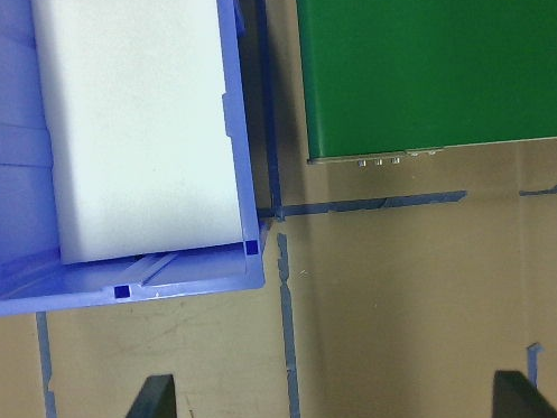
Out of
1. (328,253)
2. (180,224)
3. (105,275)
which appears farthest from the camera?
(328,253)

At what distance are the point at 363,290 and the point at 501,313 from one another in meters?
0.138

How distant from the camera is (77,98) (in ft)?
1.519

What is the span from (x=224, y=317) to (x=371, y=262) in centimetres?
15.4

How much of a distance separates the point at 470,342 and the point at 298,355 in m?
0.170

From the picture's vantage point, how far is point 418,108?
42.4 cm

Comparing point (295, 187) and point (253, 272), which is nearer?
point (253, 272)

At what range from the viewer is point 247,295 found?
51.1 centimetres

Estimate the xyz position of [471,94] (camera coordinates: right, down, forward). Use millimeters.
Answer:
(159, -94, 423)

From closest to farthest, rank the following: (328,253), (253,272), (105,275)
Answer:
(253,272), (105,275), (328,253)

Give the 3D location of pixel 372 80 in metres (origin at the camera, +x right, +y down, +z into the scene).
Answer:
(0.078, -0.106, 0.424)

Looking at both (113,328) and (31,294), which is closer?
(31,294)

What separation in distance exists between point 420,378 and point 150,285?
29.3 centimetres

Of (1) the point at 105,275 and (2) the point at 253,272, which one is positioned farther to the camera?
(1) the point at 105,275

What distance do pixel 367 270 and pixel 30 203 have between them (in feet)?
1.008

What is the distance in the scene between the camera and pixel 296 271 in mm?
508

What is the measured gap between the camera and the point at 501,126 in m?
0.424

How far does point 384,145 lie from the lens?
0.427 m

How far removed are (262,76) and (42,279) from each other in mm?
265

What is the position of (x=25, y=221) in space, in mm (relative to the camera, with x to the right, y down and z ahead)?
(-205, 10, 424)

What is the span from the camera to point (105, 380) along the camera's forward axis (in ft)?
1.710

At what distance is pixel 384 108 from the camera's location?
1.394ft

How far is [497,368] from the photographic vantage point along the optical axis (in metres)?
0.511
